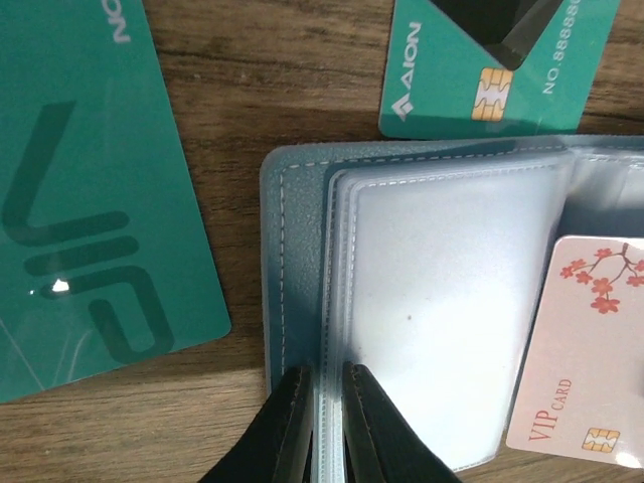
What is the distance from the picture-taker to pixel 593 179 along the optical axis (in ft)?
0.310

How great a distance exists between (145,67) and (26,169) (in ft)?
0.089

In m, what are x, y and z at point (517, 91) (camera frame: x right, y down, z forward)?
(0.044, -0.035, 0.089)

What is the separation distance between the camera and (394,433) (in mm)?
61

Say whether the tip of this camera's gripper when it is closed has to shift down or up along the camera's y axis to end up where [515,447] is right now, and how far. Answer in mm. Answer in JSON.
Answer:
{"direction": "down", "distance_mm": 30}

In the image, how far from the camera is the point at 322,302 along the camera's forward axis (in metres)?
0.087

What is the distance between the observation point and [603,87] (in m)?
0.096

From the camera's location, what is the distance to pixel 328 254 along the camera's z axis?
82 mm

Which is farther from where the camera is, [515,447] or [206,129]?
[515,447]

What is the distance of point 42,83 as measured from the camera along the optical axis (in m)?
0.063

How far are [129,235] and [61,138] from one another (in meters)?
0.021

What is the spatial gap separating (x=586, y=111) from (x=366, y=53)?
0.200 feet

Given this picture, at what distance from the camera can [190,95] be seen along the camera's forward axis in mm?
71

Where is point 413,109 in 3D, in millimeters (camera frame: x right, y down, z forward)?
(19, -29, 84)

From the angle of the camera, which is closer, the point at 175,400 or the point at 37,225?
the point at 37,225

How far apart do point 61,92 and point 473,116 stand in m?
0.081

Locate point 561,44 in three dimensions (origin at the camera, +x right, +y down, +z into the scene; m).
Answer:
(0.053, -0.045, 0.087)

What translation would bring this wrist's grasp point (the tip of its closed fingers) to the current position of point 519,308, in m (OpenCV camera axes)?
(0.048, -0.019, 0.004)

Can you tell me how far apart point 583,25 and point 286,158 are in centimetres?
7.3

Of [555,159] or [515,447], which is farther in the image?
[515,447]

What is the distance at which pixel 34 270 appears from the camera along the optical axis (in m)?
0.074

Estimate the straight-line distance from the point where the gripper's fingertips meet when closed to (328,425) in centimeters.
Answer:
1.4

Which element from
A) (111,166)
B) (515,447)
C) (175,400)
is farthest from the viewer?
(515,447)

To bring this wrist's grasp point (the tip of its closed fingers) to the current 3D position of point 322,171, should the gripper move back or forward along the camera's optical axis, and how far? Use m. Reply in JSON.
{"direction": "back", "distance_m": 0.018}

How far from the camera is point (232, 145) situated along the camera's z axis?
0.077 metres

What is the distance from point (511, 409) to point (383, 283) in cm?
6.7

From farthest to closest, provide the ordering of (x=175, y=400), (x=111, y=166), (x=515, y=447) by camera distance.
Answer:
(x=515, y=447)
(x=175, y=400)
(x=111, y=166)
